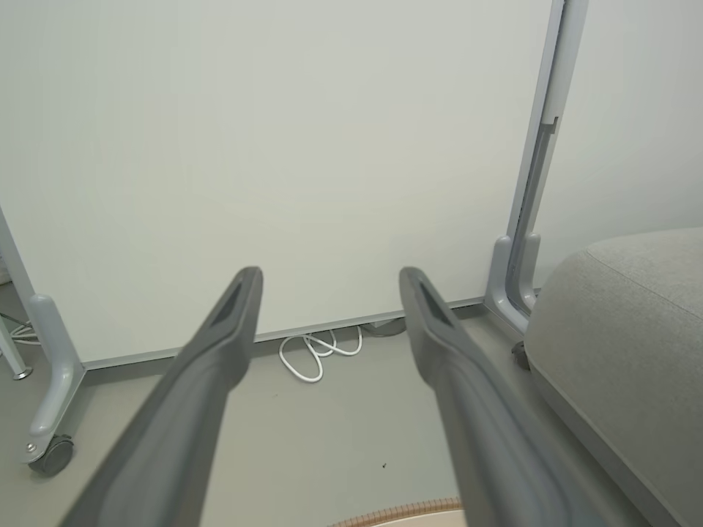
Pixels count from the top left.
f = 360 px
Between the seat seen at (665, 344) and the surface at (291, 495), the distance is 22 in.
The camera depth at the seat seen at (665, 344) is 17 in.
The surface at (291, 495) appears at a camera distance of 22 in.
Going straight from the surface at (504, 274) to the surface at (211, 165) covers 28 in.
The depth of the surface at (91, 91) is 20 in.
The surface at (70, 424) sits deeper in the scene than the surface at (686, 271), by 8 in.
Between the surface at (211, 165) and the surface at (504, 274), the nearer to the camera turns out to be the surface at (211, 165).
